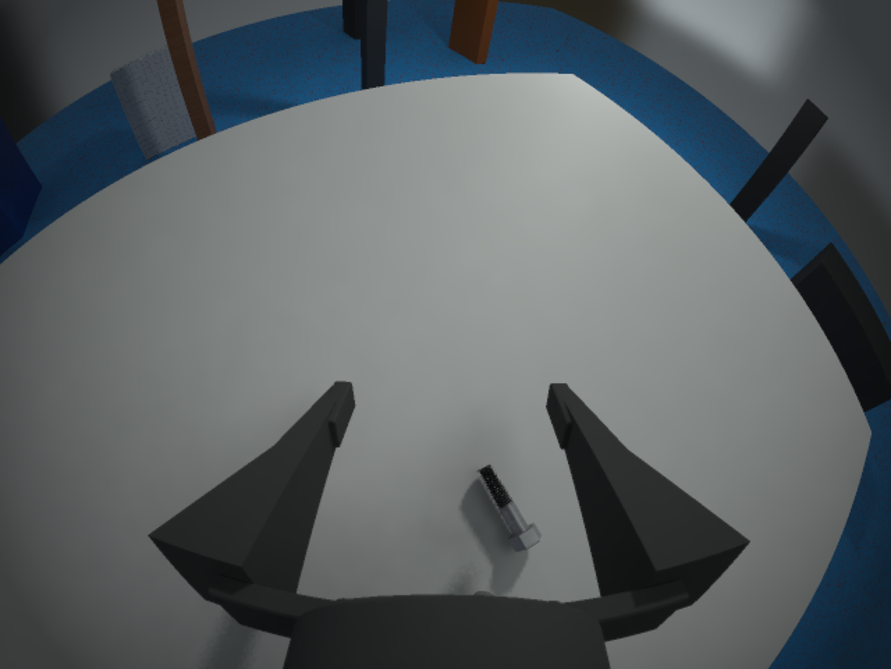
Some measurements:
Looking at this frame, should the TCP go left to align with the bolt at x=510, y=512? nope
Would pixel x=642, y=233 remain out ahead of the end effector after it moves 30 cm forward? nope
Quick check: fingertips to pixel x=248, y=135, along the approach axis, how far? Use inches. 7.7 in
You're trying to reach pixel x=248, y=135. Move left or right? left
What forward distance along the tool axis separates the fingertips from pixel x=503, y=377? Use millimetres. 42 mm
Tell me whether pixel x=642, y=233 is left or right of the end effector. right
